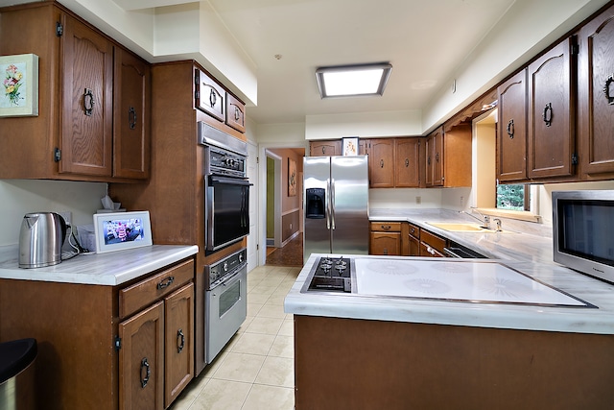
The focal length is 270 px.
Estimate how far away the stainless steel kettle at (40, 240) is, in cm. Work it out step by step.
Edges: (42, 212), (42, 267)
Physical size ≈ 25.5 cm
Size in pixels = 267 - 212 = 55 px
Distance from the camera = focal length * physical size / size in pixels = 270 * 25.5 / 55 = 125.2 cm
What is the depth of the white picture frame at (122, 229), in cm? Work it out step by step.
Edges: (94, 231), (151, 231)
Physical size ≈ 35.0 cm
Size in pixels = 151 - 94 = 57 px
Distance from the camera = focal length * physical size / size in pixels = 270 * 35.0 / 57 = 165.8 cm
